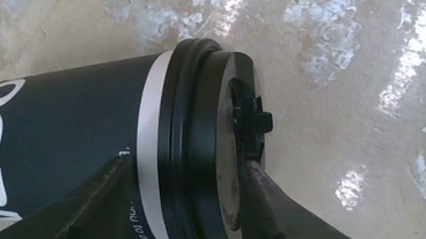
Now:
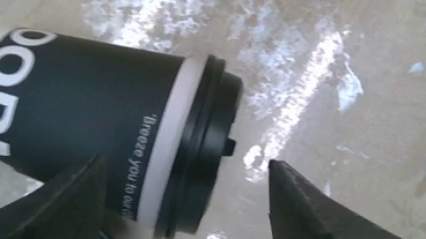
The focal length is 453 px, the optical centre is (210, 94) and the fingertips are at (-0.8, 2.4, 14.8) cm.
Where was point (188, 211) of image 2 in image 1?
[210, 225]
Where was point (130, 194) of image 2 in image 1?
[136, 222]
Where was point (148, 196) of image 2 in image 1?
[153, 222]
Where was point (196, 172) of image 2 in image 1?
[196, 181]
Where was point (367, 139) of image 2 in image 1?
out of view
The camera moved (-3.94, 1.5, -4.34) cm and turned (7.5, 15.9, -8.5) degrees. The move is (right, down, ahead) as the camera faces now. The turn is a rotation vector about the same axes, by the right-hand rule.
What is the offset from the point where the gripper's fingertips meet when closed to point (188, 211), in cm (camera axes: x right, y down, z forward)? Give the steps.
In image 1: (210, 225)
Lens distortion: small
With the camera's turn undone = (210, 225) rotated by (-7.5, -15.9, 8.5) degrees = (51, 289)
Parallax in x = 51 − 188 = -137 px
Pixels from centre = 51 − 210 = -159 px
Depth = (focal length × move right − pixels from centre × move ahead) / parallax = (453 × (-3.94) − (-159) × (-4.34)) / (-137) = (-1784.82 − 690.06) / (-137) = -2474.88 / (-137) = 18.1 cm
Right of the camera = (x − centre x) × depth / focal length = (188 − 210) × 18.1 / 453 = -0.9 cm
Down from the camera = (y − centre y) × depth / focal length = (211 − 94) × 18.1 / 453 = 4.7 cm
From the fingertips = (right, down, depth) − fingertips = (-0.9, 4.7, 18.1) − (-0.8, 2.4, 14.8) = (-0.1, 2.3, 3.3) cm
Between the fingers? no
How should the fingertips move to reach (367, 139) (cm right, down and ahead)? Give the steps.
In image 1: out of view, so can't triangulate
Estimated depth ≈ 27.7 cm
Right of the camera = (x − centre x) × depth / focal length = (367 − 210) × 27.7 / 453 = 9.6 cm
Down from the camera = (y − centre y) × depth / focal length = (139 − 94) × 27.7 / 453 = 2.8 cm
From the fingertips = (right, down, depth) − fingertips = (9.6, 2.8, 27.7) − (-0.8, 2.4, 14.8) = (10.4, 0.4, 12.9) cm
Between the fingers? no
